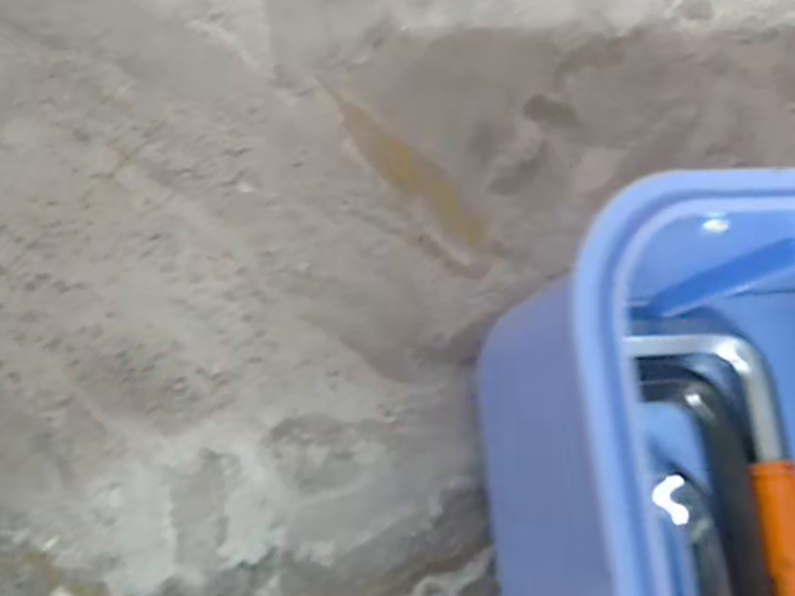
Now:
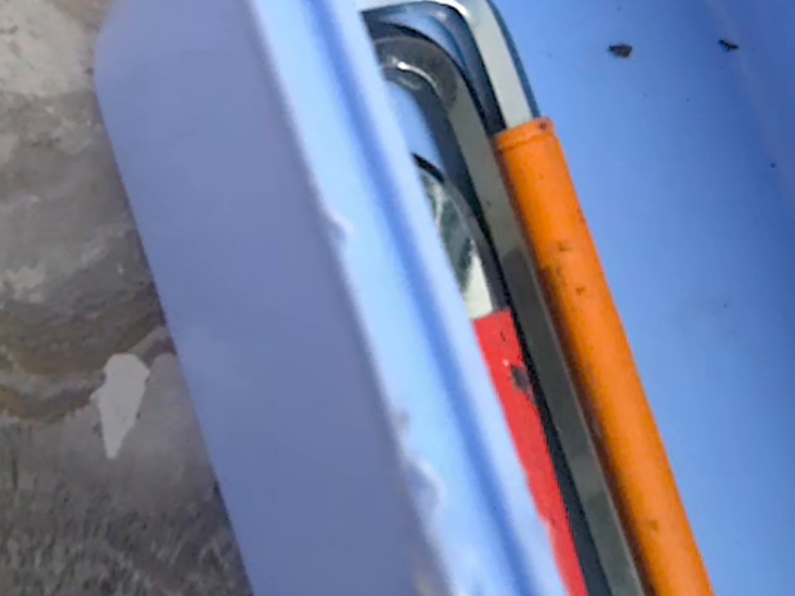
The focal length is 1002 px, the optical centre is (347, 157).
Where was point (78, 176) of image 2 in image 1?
[364, 479]
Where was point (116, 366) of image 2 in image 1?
out of view
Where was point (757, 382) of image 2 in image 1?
out of view
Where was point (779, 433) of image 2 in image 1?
out of view
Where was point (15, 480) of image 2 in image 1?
out of view
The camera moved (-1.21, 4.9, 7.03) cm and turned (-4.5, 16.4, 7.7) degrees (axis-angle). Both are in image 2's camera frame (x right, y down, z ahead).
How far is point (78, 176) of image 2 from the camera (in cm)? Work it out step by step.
In image 1: (364, 479)
Lens distortion: small, but non-square pixels can throw off triangulation
Depth by eye ≈ 14.5 cm
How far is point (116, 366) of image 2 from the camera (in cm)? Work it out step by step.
In image 1: out of view, so can't triangulate
Depth by eye ≈ 14.0 cm
